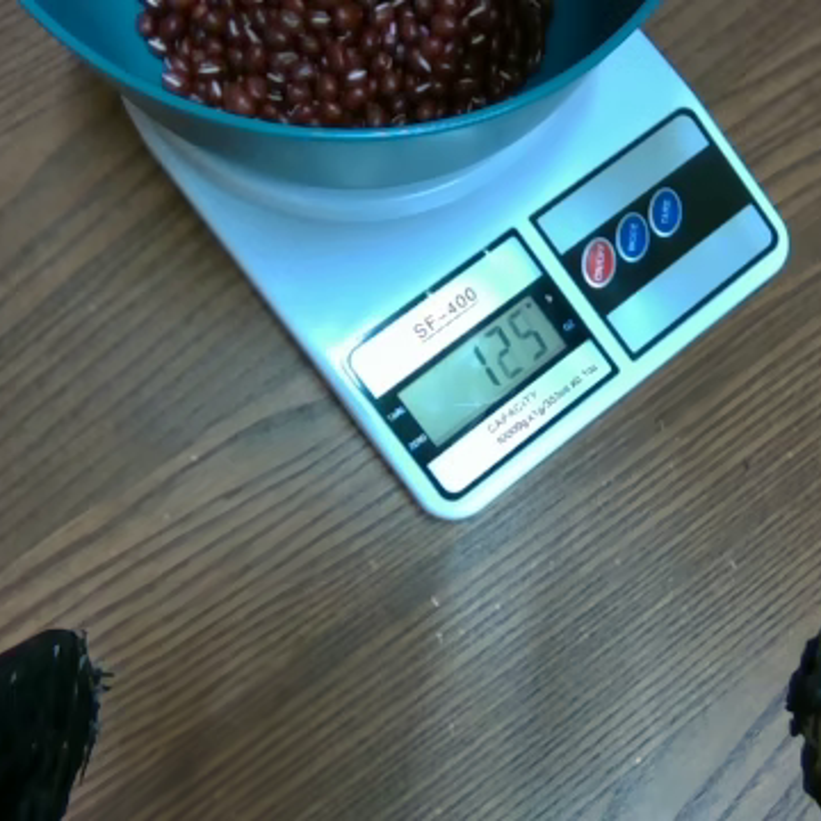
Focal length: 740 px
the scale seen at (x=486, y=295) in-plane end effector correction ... right: 0.9 cm, then up: 0.5 cm
